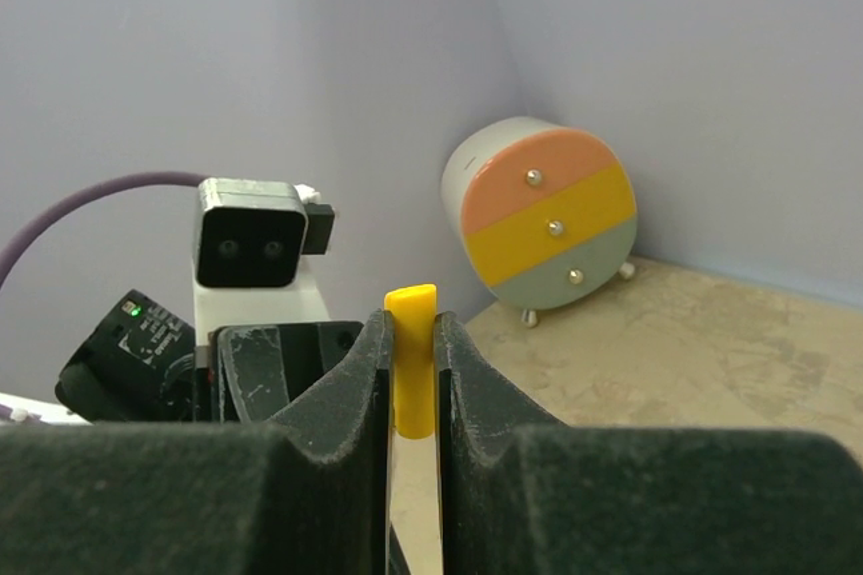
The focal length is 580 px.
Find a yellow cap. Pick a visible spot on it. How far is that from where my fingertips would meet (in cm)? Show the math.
Where the fingertips would meet: at (415, 324), depth ~ 15.0 cm
Yellow cap: at (408, 302), depth ~ 13.6 cm
Ahead = object depth - fingertip depth = 13.6 - 15.0 = -1.4 cm
Right of the fingertips ~ -0.1 cm
Down from the fingertips ~ -0.7 cm
Distance = sqrt(ahead**2 + right**2 + down**2) = sqrt((-1.4)**2 + (-0.1)**2 + (-0.7)**2) = 1.6 cm
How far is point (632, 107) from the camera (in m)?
0.753
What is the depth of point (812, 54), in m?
0.542
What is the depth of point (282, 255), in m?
0.245
